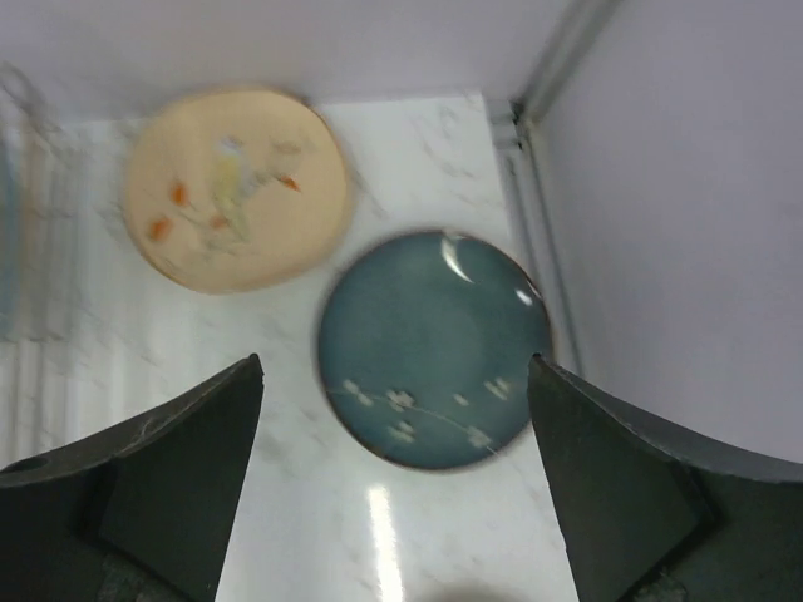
Q: Where does the cream plate seen at column 232, row 188 sit, left or right, with respect to the gripper? Use a full sentence.
A: For the cream plate seen at column 232, row 188, it's left.
Q: Identify whether the teal plate seen at column 433, row 350 is left or right of the gripper in the image. Tell me briefly.
A: Easy: right.
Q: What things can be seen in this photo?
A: A cream plate and a dark teal plate lie on a white marbled surface, with pale walls, a rack-like object at the left edge and two dark gripper fingers.
Q: Determine if the end effector, advanced 400 mm along its pointing direction, would still be short of the teal plate seen at column 433, row 350. Reply YES or NO.
A: NO
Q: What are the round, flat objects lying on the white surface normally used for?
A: serving food
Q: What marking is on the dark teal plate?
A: It has a thin, pale branch-like line with small light flower shapes along it.
